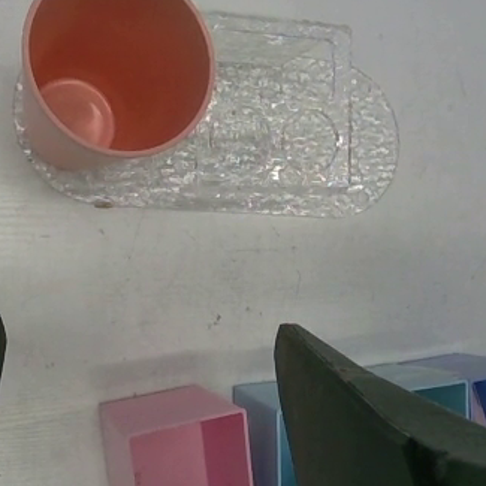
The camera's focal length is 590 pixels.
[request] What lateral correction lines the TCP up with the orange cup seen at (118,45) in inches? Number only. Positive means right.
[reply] -0.8
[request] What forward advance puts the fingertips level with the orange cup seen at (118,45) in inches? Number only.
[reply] 8.5
